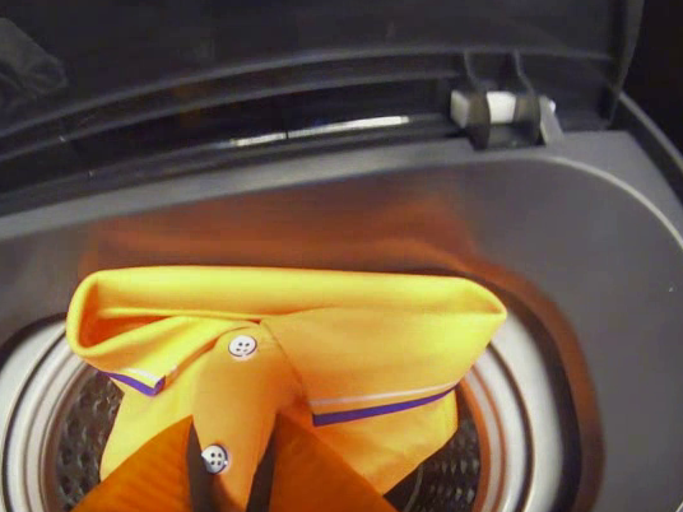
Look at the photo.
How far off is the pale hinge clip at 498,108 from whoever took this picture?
Roughly 13.6 cm.
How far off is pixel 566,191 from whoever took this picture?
Roughly 14.0 cm.
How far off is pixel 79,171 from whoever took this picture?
Roughly 13.1 cm.
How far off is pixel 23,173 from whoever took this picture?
Roughly 12.4 cm.
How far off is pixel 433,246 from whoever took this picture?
Roughly 16.7 cm.
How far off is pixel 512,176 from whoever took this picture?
Roughly 13.9 cm.
